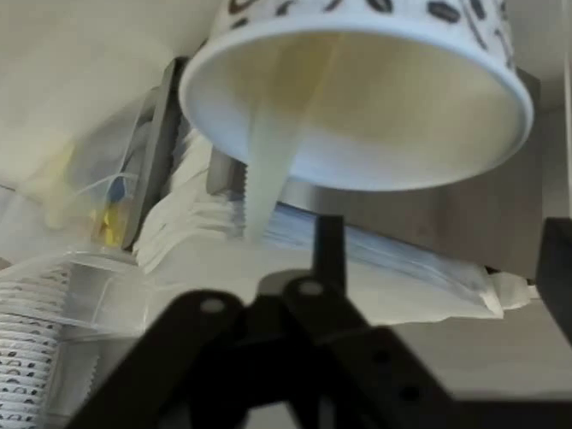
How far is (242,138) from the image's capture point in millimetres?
185

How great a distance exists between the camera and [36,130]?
48.4 cm

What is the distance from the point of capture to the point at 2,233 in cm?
59.1

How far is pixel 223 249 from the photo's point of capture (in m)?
0.26

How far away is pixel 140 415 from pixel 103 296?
607 mm

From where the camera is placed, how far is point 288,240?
0.24 m

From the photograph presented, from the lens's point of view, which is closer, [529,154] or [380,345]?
[380,345]

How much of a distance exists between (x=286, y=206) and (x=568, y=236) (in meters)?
0.11

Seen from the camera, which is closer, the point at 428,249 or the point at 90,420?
the point at 90,420

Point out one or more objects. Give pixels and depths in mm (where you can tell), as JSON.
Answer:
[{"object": "pale translucent straw", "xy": [274, 160], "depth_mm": 192}, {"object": "cup", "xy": [367, 44]}]

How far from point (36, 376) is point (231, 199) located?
0.62 m

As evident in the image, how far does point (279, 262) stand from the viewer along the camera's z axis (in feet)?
0.85

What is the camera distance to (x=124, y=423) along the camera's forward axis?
0.09m

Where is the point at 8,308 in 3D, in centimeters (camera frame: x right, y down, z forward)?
(-29.4, 9.9, 69.4)

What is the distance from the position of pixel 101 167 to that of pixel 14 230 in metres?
0.20

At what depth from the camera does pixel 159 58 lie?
36.2cm

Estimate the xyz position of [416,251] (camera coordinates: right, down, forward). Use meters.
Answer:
(0.055, 0.016, 0.261)

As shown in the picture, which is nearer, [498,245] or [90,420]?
[90,420]
